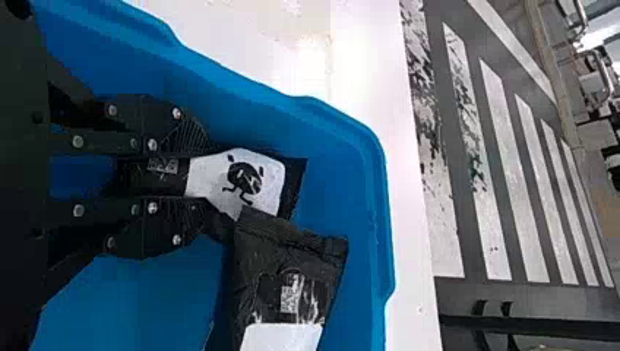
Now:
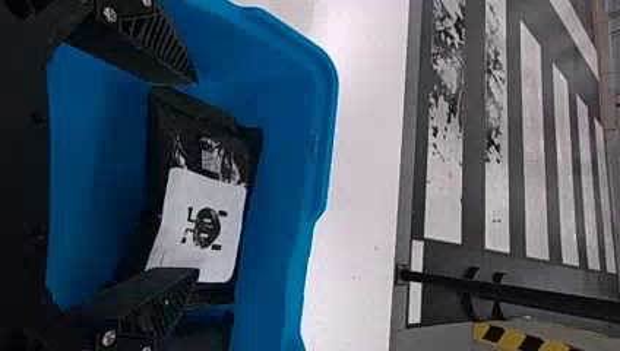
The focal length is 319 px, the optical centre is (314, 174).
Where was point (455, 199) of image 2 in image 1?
[451, 233]
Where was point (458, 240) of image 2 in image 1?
[461, 274]
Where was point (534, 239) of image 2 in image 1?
[532, 262]
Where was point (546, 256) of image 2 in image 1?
[546, 279]
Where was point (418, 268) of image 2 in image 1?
hidden
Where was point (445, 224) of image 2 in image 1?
[446, 259]
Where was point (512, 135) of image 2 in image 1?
[492, 162]
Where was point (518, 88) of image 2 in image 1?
[489, 119]
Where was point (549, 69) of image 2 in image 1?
[512, 98]
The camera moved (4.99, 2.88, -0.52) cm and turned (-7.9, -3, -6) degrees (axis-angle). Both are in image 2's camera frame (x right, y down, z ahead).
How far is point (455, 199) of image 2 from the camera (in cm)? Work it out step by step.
In image 1: (451, 233)
Lens distortion: small
Corrected for the turn = (451, 233) rotated by (7.9, 3, 6) degrees = (464, 204)
Parallax in x = 464 - 455 = 9 px, too small to triangulate
Depth by eye ≈ 196.3 cm
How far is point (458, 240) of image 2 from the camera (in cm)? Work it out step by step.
In image 1: (461, 274)
Lens distortion: small
Corrected for the turn = (461, 274) rotated by (7.9, 3, 6) degrees = (467, 245)
Parallax in x = 467 - 458 = 9 px, too small to triangulate
Depth by eye ≈ 193.7 cm
